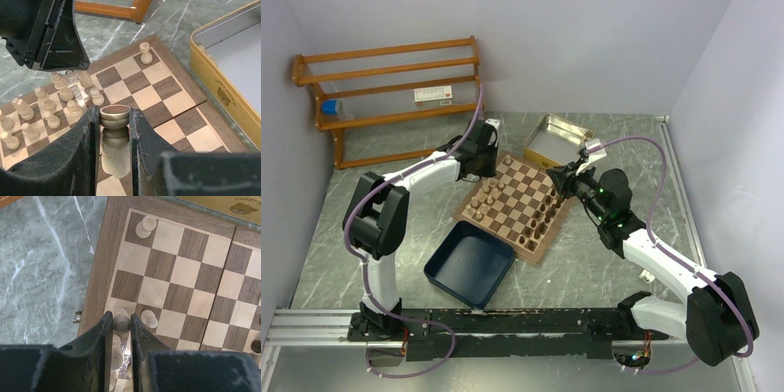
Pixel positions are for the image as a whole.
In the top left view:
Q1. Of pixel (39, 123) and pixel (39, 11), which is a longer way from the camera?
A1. Pixel (39, 123)

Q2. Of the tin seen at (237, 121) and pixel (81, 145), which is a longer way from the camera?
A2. The tin seen at (237, 121)

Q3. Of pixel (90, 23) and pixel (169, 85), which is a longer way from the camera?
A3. Pixel (90, 23)

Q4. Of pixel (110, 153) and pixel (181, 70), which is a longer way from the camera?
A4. Pixel (181, 70)

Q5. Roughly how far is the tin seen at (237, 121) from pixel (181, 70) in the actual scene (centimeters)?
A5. 9.9 cm

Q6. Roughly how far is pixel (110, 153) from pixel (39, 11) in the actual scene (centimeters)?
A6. 16.8 cm

